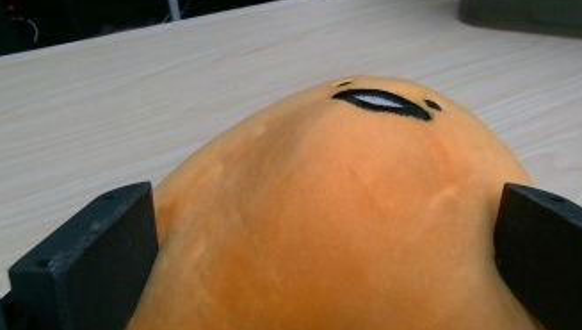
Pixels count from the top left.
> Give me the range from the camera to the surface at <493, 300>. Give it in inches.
Around 3.5 inches.
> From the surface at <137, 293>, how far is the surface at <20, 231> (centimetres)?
Around 16.0 centimetres.
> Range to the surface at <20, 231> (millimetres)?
Around 202 millimetres.
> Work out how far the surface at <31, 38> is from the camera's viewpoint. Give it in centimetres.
Around 148.6 centimetres.
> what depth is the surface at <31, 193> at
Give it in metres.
Around 0.224 metres.
